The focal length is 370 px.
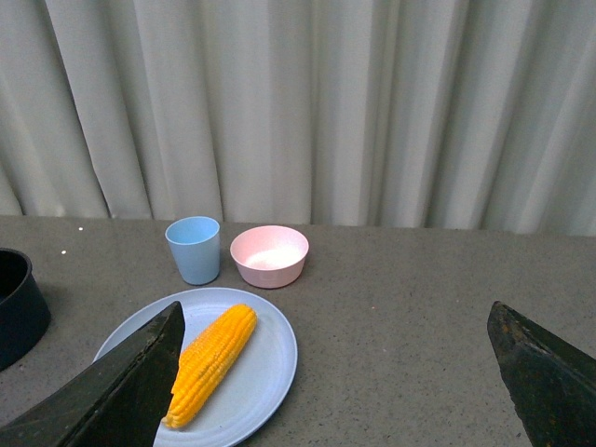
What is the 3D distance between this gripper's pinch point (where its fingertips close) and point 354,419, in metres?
0.325

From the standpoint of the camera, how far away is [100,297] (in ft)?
1.772

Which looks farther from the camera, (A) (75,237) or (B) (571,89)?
(A) (75,237)

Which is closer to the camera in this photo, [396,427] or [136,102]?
[396,427]

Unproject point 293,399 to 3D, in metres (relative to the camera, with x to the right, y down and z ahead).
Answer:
(-0.005, 0.183, 0.392)

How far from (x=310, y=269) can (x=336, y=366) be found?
0.191 m

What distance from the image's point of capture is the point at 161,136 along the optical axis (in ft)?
2.059

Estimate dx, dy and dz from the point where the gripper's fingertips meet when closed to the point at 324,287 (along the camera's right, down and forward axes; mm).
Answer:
(31, 66, 452)

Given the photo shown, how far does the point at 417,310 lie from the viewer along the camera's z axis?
507 millimetres

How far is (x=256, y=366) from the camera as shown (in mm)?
421

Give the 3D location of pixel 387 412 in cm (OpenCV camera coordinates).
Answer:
(9.2, 19.0, 37.9)

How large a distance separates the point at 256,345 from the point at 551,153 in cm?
56.3

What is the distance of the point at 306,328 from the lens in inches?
18.97

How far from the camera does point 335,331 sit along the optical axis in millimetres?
476

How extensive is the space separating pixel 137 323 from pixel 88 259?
0.233 meters

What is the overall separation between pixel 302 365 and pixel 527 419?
1.204ft

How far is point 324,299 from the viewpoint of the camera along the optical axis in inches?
20.87

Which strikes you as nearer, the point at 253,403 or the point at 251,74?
the point at 253,403

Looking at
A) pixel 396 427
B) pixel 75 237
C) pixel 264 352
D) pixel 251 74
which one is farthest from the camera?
pixel 75 237

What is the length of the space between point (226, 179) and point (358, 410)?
0.471 m

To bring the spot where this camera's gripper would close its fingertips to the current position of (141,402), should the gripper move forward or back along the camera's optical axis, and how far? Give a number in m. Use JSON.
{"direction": "back", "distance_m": 0.023}

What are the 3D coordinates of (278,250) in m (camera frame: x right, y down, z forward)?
(-0.033, 0.037, 0.623)

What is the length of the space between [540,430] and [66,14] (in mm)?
690

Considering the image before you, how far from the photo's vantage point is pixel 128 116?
65.1 cm

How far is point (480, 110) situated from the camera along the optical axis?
23.72 inches

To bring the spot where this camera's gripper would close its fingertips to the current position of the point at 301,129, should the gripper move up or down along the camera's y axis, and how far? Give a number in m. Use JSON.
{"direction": "up", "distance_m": 0.190}

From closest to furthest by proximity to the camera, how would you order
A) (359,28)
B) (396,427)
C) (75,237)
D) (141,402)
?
1. (141,402)
2. (396,427)
3. (359,28)
4. (75,237)
